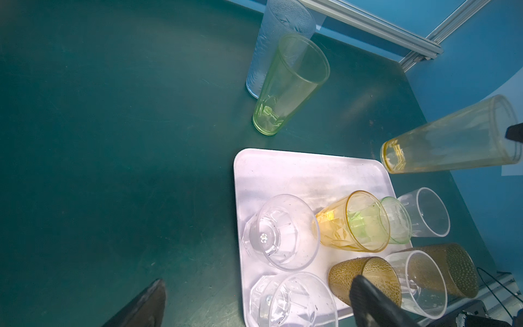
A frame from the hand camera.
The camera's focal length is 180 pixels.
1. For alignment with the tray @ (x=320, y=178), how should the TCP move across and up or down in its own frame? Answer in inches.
5.1 right, then 3.0 down
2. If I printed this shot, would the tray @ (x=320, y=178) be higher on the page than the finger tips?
Yes
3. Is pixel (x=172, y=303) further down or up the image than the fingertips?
Down
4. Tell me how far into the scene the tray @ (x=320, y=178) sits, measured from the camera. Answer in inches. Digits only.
14.5
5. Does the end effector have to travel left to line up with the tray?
No
